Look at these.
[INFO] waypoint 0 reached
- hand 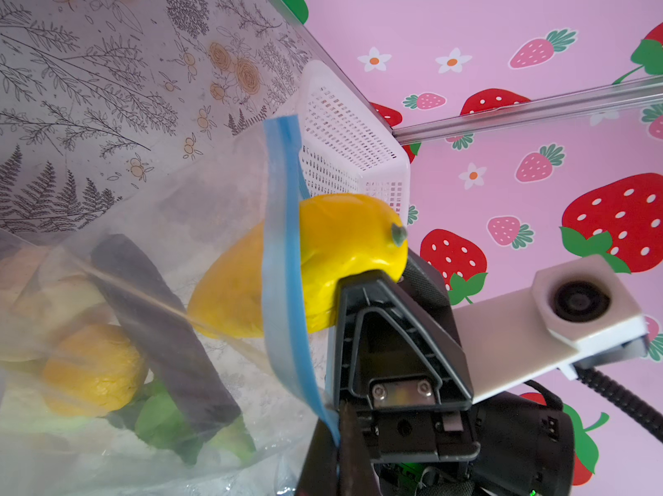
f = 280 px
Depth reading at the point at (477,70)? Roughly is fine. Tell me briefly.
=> Maybe 56 cm.
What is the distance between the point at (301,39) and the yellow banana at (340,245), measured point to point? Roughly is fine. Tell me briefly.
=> Approximately 49 cm.
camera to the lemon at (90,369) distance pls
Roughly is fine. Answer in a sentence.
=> I'd estimate 21 cm.
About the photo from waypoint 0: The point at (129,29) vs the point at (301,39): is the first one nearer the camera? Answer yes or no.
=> Yes.
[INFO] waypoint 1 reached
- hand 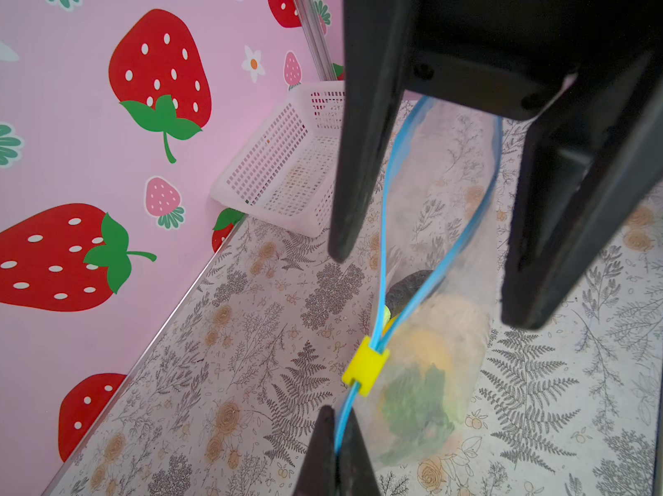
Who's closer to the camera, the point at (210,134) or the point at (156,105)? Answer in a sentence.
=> Pretty sure it's the point at (156,105).
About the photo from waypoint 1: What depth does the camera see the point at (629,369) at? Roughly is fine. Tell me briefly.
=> 30 cm.
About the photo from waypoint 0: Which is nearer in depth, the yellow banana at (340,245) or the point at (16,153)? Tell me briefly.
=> The yellow banana at (340,245).
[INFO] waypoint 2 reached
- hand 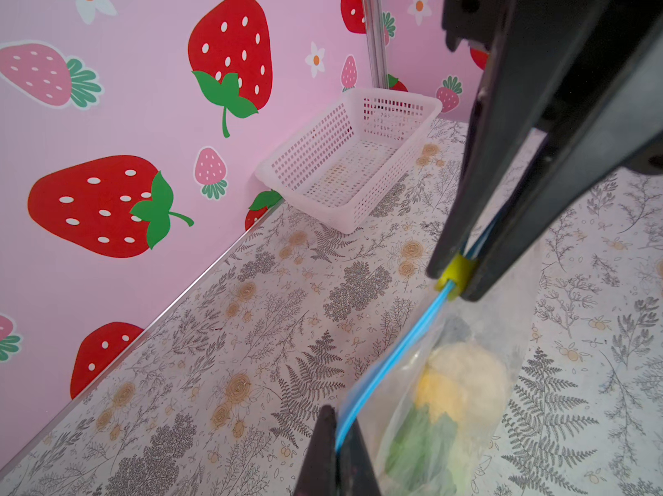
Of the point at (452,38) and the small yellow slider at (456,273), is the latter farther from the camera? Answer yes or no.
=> No.
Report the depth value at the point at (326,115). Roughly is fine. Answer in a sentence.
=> It's roughly 69 cm from the lens.
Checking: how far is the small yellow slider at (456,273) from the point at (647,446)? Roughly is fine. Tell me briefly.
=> Just about 41 cm.
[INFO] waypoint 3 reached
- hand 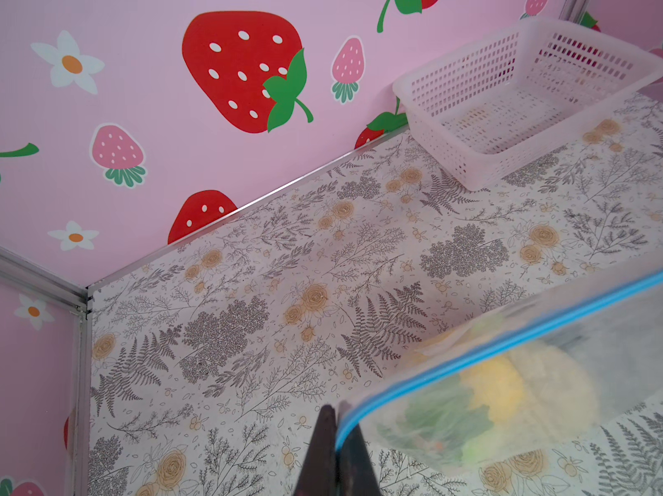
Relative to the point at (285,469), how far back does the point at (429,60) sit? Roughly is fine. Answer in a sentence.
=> It's 25 cm farther away.
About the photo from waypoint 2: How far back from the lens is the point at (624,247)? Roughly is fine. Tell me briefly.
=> Roughly 41 cm from the viewpoint.
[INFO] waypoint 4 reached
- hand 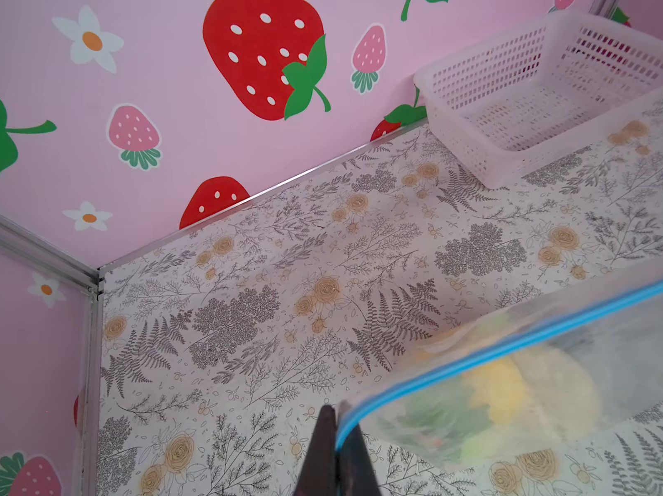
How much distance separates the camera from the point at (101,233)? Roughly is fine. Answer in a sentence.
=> It's 53 cm away.
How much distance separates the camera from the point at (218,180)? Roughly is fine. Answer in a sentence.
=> I'd say 55 cm.
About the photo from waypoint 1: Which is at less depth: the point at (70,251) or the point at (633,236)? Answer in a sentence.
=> The point at (633,236) is nearer.
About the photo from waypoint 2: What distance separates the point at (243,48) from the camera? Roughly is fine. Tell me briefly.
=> Estimated at 55 cm.
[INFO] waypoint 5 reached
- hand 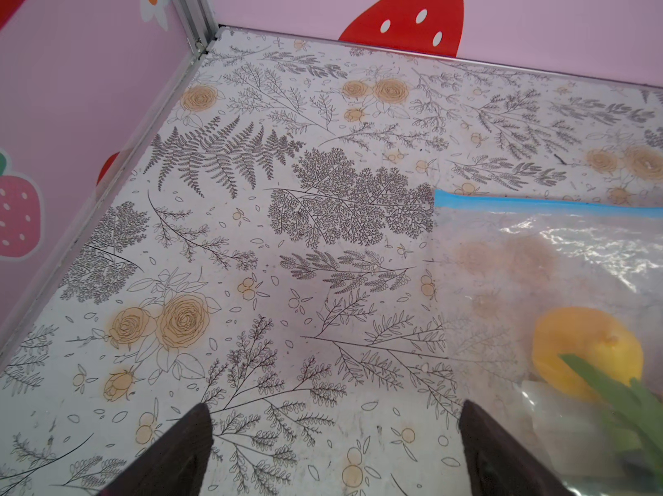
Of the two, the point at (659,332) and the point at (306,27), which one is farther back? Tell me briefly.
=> The point at (306,27), by depth.
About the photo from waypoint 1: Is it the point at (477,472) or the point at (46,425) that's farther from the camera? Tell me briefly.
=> Looks like the point at (46,425).
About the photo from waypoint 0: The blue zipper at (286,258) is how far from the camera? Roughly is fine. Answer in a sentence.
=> It's about 8 cm away.
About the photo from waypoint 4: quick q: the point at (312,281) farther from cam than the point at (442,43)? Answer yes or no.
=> No.
